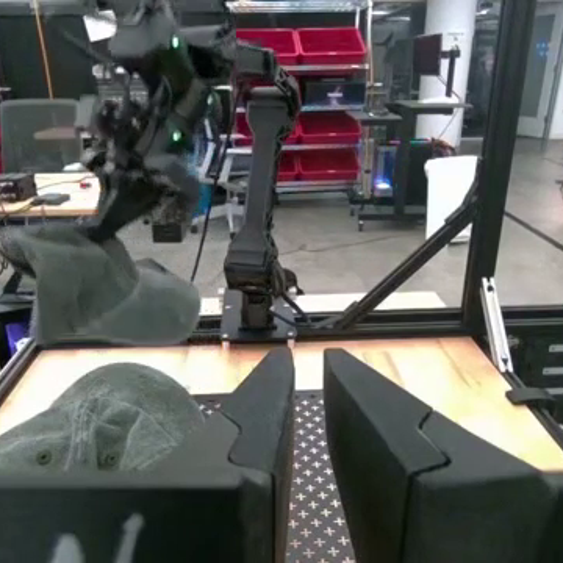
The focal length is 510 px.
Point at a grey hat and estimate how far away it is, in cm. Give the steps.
Location: (113, 299)
Edge pixels: (99, 339), (101, 244)
Size in pixels = √((101 − 99)² + (339 − 244)²) = 95 px
Physical size ≈ 10.4 cm
Depth = focal length × physical size / size in pixels = 510 × 10.4 / 95 = 55.8 cm
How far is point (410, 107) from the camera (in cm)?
351.3
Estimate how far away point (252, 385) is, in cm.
8.5
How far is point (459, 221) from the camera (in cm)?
78.0
